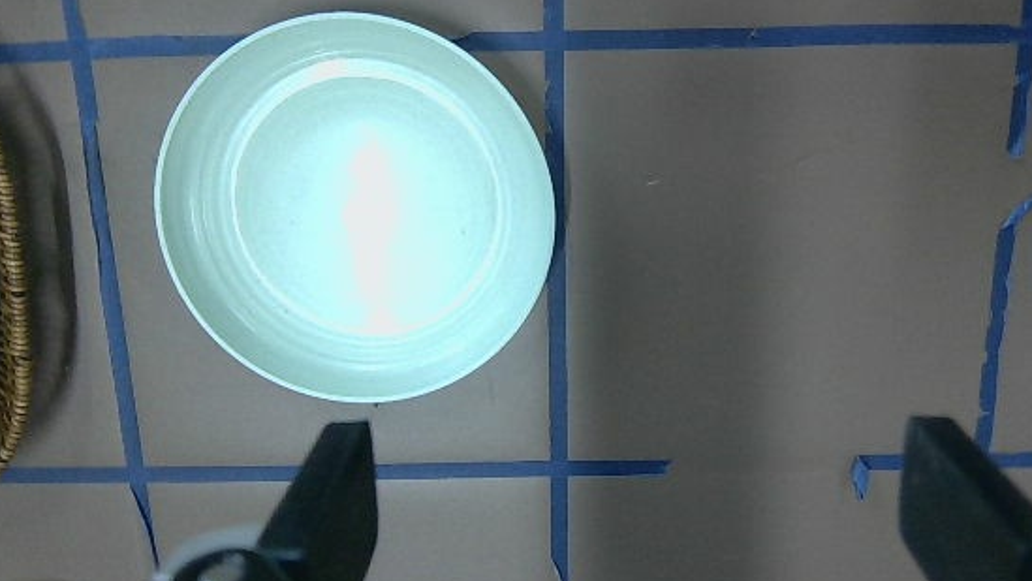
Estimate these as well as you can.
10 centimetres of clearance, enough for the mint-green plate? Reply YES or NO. NO.
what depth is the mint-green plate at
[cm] 45.3 centimetres.
